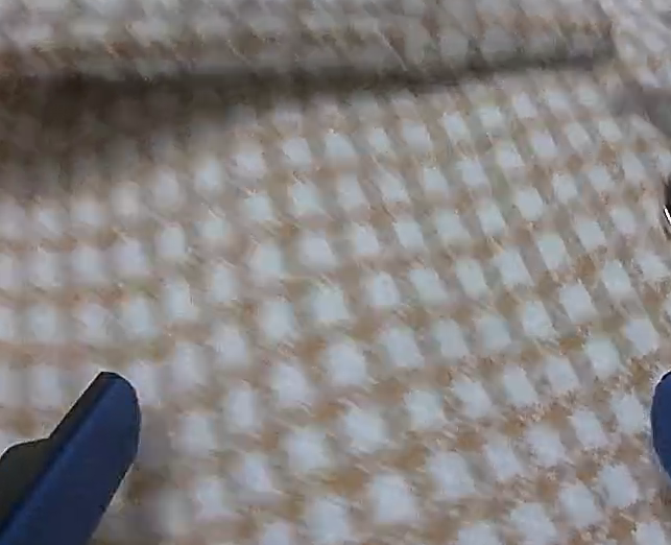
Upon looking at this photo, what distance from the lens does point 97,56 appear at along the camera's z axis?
5.77 inches

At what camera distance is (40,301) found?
5.28 inches

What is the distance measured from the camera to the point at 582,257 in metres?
0.142

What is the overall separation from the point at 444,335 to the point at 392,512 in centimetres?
3.9

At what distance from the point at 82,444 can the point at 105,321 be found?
0.142 ft

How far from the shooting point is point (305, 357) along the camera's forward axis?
0.129 meters

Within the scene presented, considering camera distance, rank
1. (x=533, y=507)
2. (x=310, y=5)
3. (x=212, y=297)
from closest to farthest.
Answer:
(x=533, y=507) < (x=212, y=297) < (x=310, y=5)

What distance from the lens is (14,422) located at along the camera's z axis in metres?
0.120

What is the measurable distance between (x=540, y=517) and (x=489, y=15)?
133mm

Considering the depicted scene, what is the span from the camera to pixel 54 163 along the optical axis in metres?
0.154

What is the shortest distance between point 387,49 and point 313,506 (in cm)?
11.6

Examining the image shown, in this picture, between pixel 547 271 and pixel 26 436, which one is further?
pixel 547 271

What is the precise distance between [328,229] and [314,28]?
0.054 meters

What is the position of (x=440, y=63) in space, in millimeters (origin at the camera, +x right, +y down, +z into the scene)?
(29, -58, 171)

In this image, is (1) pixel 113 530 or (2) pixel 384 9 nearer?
(1) pixel 113 530

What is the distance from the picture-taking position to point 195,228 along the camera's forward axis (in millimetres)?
145

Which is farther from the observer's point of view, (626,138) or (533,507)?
(626,138)

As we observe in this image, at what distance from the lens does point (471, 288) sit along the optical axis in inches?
5.41

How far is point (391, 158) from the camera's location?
15.7 cm

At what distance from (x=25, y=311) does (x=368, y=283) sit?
0.077 meters

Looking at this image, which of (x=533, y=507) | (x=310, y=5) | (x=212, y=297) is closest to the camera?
(x=533, y=507)

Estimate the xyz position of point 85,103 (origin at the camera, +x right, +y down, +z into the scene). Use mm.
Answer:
(-70, -45, 164)

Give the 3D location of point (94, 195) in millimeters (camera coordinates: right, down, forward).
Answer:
(-59, -18, 149)
